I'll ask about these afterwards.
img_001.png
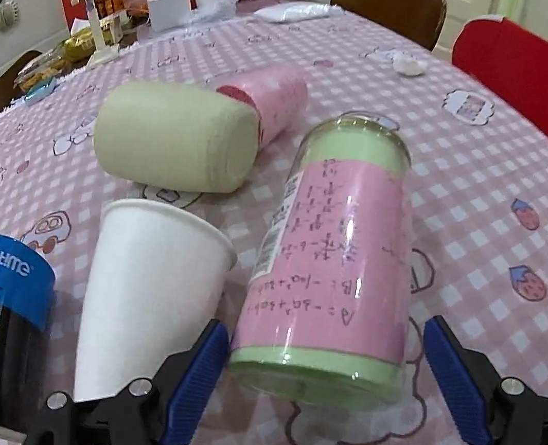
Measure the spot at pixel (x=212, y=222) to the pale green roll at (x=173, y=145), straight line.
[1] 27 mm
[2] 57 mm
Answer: [2]
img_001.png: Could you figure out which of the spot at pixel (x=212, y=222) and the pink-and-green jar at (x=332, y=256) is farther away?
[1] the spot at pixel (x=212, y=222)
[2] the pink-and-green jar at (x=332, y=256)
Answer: [1]
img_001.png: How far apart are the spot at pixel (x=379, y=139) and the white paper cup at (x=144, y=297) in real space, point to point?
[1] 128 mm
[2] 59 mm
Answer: [1]
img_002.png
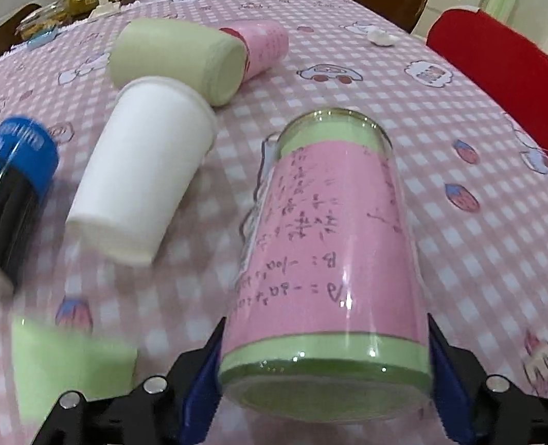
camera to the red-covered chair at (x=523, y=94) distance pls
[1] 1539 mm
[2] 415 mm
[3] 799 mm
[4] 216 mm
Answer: [2]
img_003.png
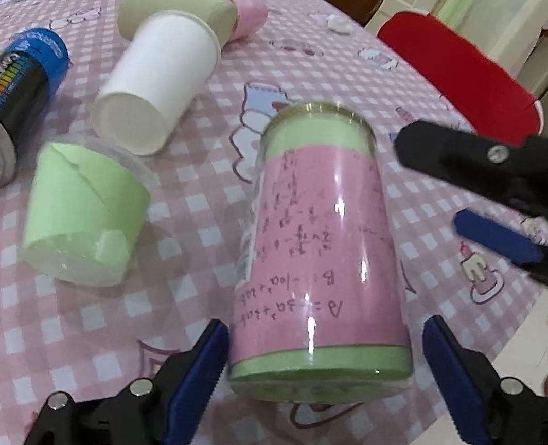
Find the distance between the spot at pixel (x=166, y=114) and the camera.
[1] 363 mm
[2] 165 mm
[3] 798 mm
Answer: [2]
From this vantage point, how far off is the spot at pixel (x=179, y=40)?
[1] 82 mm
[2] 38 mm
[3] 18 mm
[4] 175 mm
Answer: [4]
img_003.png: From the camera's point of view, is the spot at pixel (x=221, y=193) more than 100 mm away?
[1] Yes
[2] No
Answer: [1]
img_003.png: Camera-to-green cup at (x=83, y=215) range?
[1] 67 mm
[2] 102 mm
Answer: [2]
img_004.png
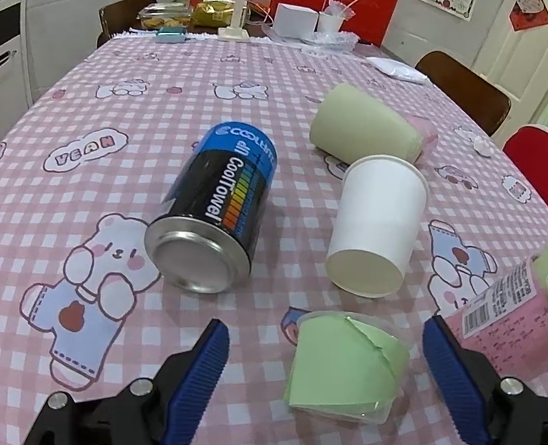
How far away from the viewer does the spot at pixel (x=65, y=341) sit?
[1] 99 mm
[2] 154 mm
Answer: [2]
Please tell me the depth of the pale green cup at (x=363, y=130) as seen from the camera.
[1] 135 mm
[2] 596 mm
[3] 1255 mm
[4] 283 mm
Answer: [4]
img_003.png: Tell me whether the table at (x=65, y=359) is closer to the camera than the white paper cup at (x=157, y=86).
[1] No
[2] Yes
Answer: [2]
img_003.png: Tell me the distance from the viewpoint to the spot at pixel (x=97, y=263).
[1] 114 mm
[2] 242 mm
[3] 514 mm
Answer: [1]
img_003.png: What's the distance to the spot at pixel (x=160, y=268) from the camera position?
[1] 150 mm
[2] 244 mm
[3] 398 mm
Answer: [1]
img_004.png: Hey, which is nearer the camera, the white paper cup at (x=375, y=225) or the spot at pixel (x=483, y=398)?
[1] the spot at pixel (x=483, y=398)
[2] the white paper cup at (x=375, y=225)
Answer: [1]
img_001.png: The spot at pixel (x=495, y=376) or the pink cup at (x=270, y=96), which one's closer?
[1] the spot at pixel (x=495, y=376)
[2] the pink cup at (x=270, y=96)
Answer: [1]
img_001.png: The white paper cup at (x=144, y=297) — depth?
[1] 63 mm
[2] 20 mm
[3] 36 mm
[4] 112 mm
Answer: [4]
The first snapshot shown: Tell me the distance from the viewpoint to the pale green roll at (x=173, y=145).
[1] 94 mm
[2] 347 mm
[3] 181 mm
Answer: [3]
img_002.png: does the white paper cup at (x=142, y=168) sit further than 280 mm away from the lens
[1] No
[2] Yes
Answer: [1]
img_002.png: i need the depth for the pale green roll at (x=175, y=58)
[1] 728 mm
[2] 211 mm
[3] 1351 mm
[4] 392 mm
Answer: [2]
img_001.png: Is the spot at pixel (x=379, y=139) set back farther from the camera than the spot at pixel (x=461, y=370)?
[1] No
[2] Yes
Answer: [2]
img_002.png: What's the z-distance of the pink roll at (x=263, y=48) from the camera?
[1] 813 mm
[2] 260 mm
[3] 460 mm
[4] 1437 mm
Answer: [2]
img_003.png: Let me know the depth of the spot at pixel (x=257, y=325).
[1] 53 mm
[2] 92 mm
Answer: [2]
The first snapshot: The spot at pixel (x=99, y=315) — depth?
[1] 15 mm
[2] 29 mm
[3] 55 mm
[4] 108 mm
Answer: [4]
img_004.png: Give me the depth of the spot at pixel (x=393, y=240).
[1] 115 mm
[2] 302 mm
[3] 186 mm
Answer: [3]
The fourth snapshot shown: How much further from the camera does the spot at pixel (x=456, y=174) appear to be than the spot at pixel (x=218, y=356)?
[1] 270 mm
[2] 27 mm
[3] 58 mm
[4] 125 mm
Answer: [1]
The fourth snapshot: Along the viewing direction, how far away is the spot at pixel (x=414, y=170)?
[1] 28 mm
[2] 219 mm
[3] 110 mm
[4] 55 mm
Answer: [2]
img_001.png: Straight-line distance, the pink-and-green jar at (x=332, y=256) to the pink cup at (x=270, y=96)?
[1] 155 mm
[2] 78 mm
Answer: [1]
